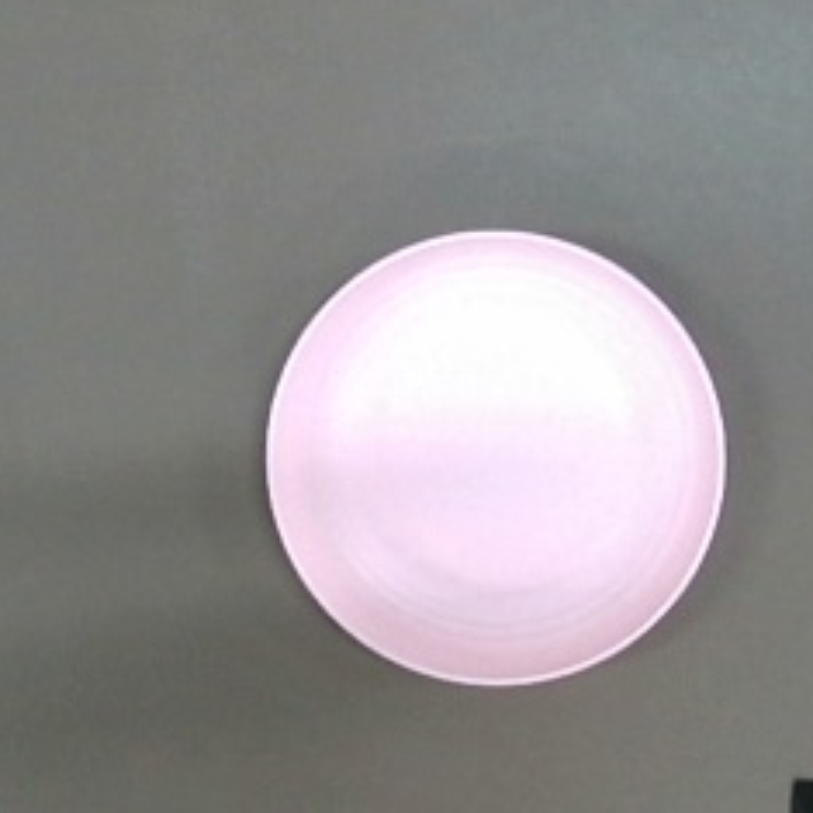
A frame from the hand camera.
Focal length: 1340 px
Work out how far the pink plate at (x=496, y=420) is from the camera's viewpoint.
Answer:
That's 59.3 cm.
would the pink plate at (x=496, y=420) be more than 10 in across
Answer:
No
